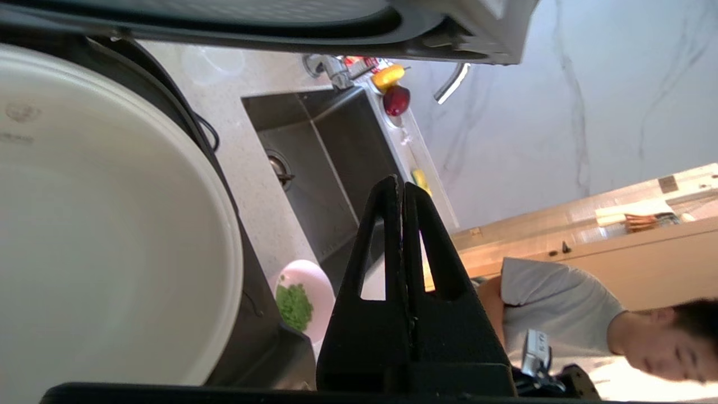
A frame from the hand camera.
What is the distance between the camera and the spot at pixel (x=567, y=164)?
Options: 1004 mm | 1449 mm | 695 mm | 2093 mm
1004 mm
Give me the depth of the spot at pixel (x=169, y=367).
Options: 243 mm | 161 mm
243 mm
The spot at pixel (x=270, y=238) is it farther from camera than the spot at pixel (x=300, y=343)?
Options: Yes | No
Yes
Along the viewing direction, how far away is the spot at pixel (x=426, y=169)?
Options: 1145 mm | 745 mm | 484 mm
1145 mm
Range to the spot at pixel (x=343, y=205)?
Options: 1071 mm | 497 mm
1071 mm
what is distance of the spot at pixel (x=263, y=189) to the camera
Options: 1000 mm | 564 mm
564 mm
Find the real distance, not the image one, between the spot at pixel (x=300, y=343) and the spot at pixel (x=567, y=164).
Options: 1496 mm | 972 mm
972 mm
